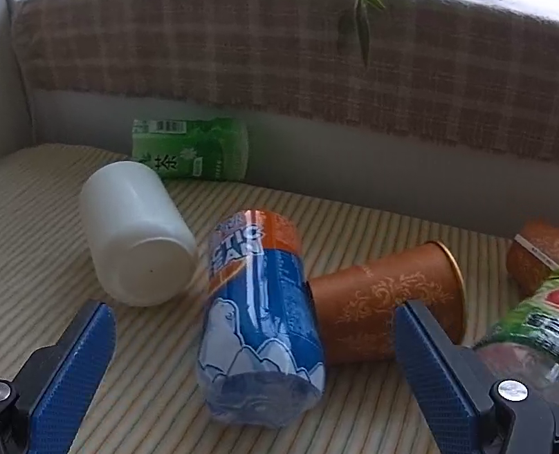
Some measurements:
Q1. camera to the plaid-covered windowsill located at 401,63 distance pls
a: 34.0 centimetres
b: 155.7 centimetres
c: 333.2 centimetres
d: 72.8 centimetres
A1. a

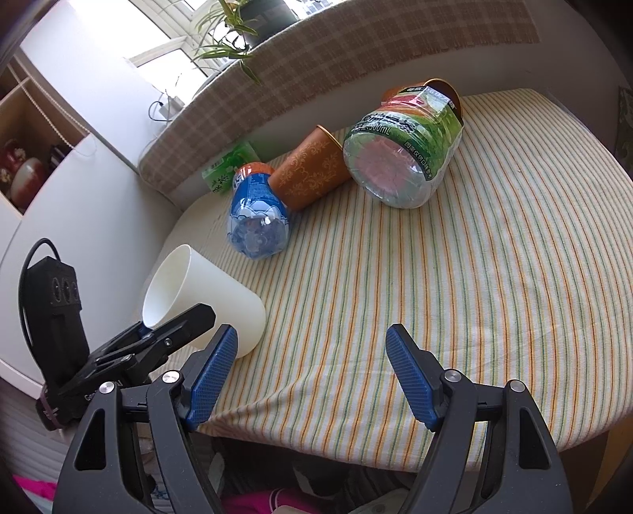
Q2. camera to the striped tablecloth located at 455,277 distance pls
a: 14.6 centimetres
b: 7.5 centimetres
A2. a

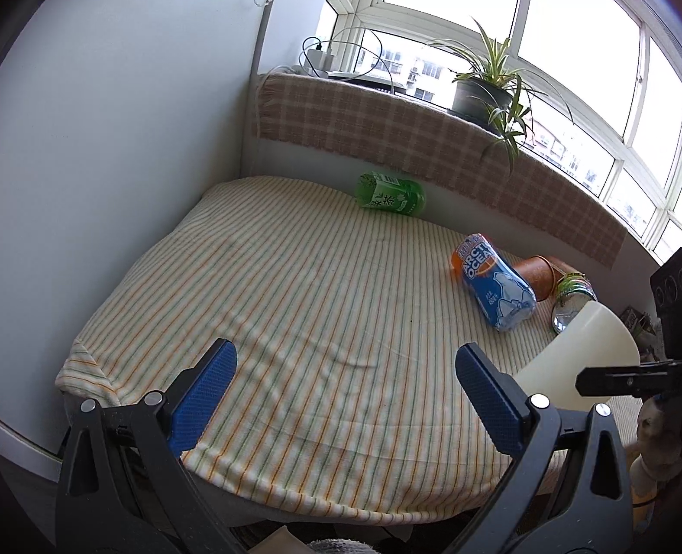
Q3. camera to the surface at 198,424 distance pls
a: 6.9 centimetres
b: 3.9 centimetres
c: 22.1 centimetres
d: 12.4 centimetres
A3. a

